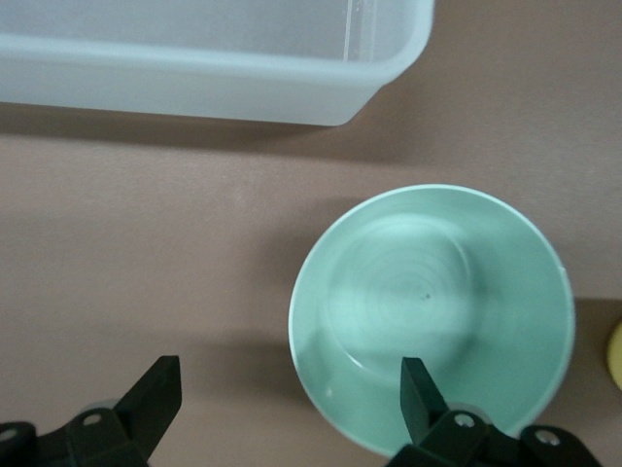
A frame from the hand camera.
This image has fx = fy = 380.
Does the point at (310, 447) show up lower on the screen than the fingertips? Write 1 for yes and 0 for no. 1
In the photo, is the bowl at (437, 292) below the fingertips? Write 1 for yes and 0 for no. 0
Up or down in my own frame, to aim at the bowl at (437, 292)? up
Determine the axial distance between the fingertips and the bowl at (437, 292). 0.040 metres
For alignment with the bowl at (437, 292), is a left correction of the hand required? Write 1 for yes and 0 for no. 0
